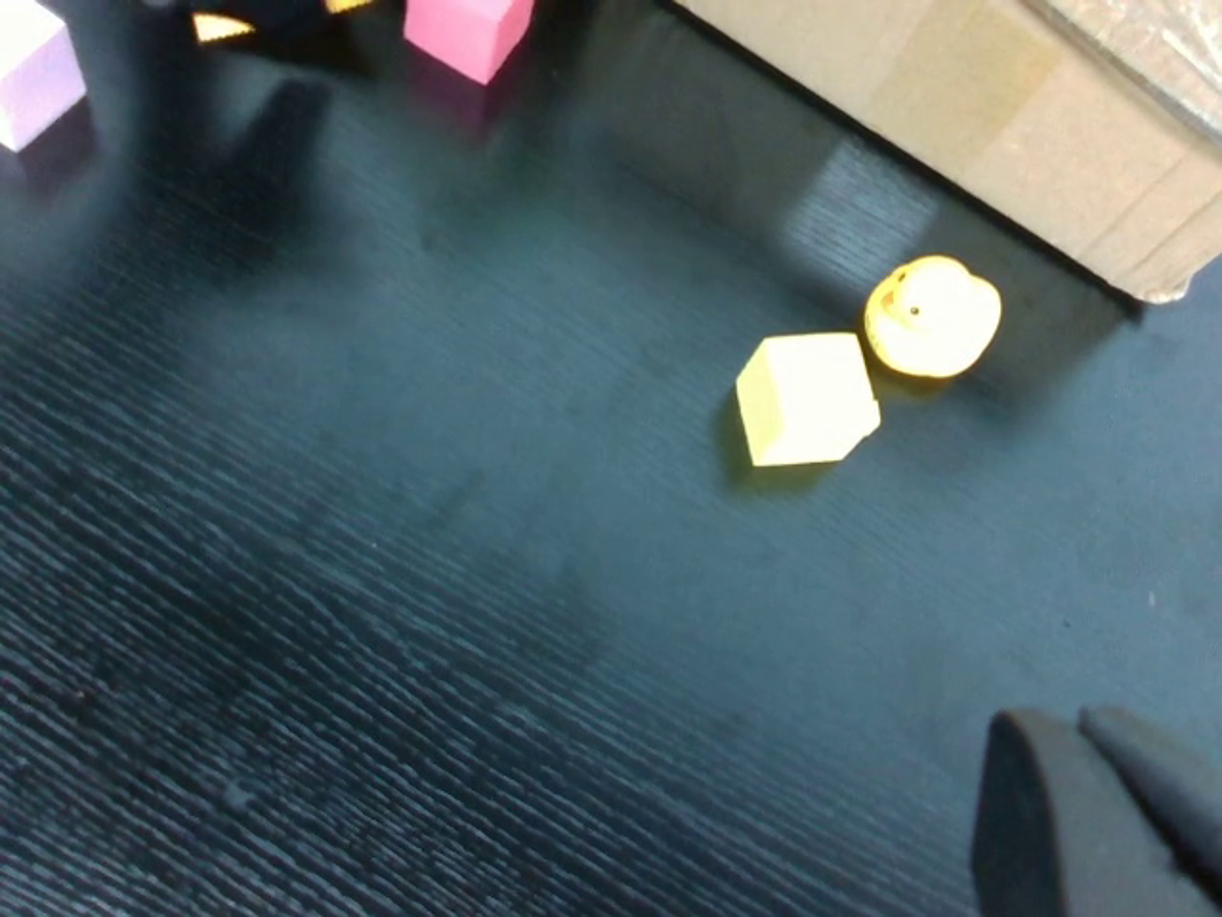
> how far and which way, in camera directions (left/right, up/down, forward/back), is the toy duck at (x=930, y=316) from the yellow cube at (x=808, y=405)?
5.1 cm right; 3.6 cm up; 3.2 cm forward
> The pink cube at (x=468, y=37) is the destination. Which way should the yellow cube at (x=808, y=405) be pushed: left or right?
left
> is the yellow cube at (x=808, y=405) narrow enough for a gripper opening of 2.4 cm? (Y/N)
N
